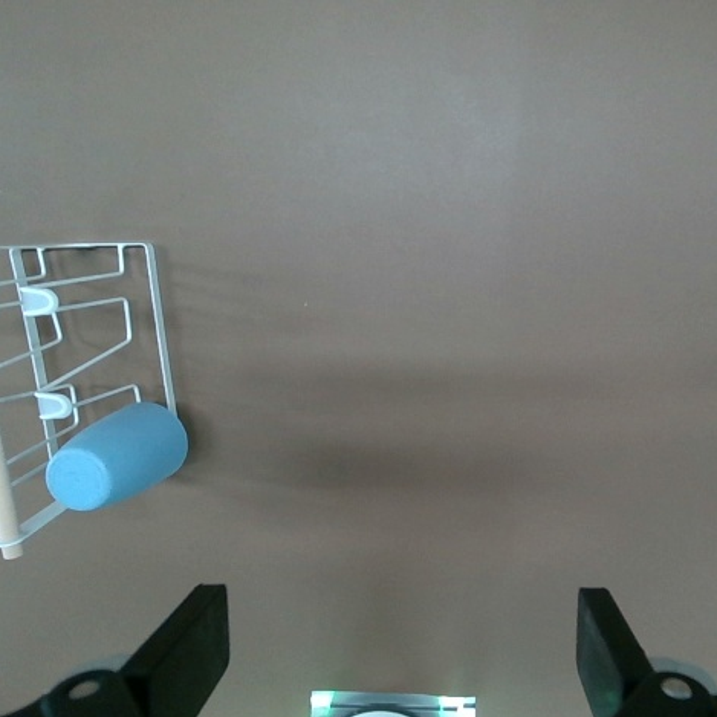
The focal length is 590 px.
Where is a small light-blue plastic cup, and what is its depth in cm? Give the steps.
Location: (130, 450)
Edges: (49, 491), (182, 425)
Span in pixels = sqrt((182 - 49)^2 + (491 - 425)^2) = 148 px
True span: about 13.0 cm
Depth = focal length * true span / span in pixels = 590 * 13.0 / 148 = 51.8 cm
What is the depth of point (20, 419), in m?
0.612
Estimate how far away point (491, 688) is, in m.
0.702
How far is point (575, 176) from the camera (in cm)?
56.3
